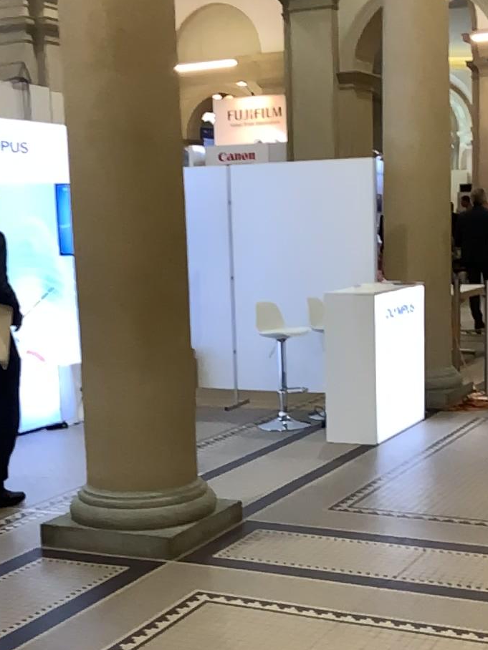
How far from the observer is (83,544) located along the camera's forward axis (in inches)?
195

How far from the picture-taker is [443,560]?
470 cm

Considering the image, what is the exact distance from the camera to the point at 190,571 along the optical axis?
15.7 ft

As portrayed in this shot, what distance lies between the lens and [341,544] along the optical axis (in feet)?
16.2
